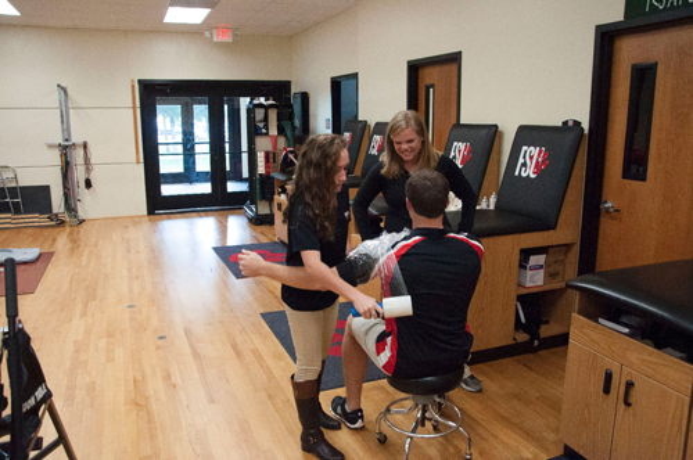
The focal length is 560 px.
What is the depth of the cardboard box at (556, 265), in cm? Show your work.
Edges: (557, 246), (553, 283)
True size ≈ 24.1 cm
Apparent size = √((557 - 553)² + (283 - 246)²) = 37 px
Depth = focal length × true size / apparent size = 560 × 24.1 / 37 = 364.8 cm
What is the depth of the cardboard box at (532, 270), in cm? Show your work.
Edges: (534, 248), (529, 287)
True size ≈ 24.4 cm
Apparent size = √((534 - 529)² + (287 - 248)²) = 39 px
Depth = focal length × true size / apparent size = 560 × 24.4 / 39 = 350.4 cm
